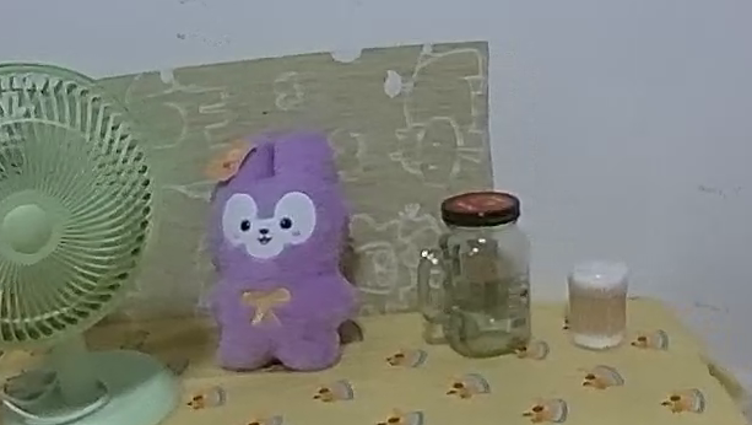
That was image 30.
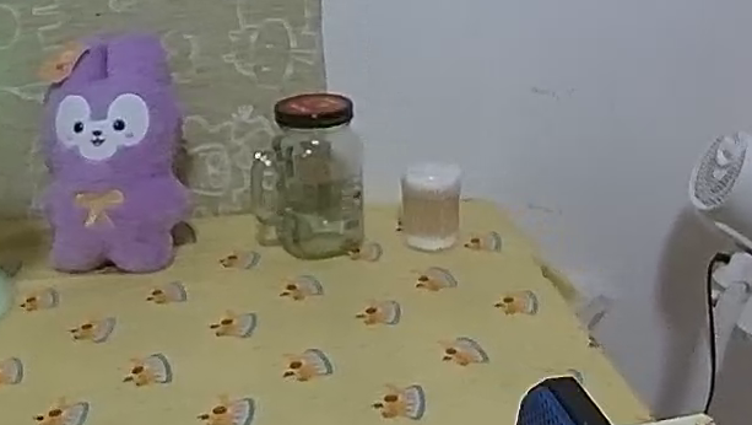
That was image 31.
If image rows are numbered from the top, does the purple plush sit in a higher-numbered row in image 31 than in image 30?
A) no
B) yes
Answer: A
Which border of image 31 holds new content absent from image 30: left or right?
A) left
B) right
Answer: B
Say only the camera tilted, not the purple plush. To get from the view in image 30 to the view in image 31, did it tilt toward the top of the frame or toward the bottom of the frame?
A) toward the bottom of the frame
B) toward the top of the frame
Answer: A
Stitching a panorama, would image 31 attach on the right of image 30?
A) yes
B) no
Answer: A
